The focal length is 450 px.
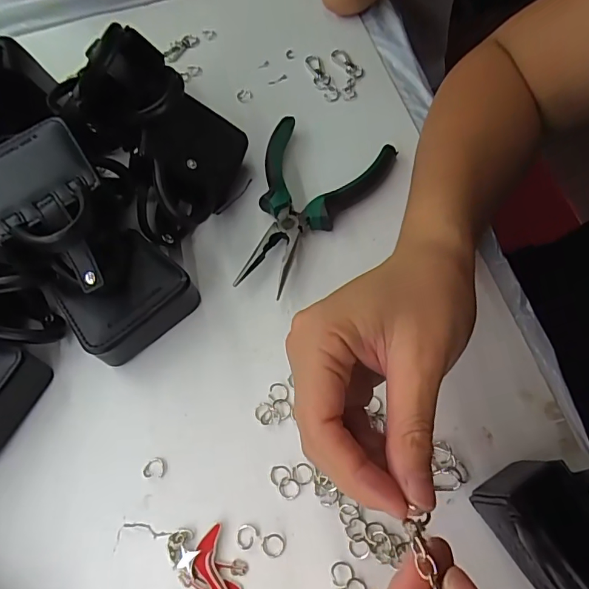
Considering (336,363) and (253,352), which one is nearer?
(336,363)

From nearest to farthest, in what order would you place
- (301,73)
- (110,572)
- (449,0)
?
(110,572) → (301,73) → (449,0)

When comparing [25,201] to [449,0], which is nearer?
[25,201]

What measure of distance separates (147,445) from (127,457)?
0.014 m

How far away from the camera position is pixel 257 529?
0.248 metres

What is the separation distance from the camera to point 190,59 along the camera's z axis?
443 mm

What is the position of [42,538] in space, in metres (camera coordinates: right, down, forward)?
(-0.146, 0.142, 0.258)

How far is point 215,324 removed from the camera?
0.314 m

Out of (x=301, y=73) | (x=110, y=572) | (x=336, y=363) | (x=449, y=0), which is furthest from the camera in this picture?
(x=449, y=0)

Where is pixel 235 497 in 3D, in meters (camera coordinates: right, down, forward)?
(-0.034, 0.119, 0.258)

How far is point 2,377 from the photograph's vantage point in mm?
272

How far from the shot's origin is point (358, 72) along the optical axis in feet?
1.345

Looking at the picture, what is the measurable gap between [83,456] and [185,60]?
1.176 ft

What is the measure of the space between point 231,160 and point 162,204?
7.5cm

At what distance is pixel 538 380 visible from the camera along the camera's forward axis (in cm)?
26.8

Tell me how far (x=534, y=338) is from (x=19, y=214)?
315mm

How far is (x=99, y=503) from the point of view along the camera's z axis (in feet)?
0.866

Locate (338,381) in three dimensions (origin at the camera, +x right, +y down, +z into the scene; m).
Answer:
(0.017, 0.034, 0.171)

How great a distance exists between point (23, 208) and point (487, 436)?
0.972 ft

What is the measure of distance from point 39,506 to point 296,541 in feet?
0.510

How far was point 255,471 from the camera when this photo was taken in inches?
10.38

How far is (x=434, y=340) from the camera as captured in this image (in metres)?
0.173

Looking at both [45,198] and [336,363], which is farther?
[45,198]
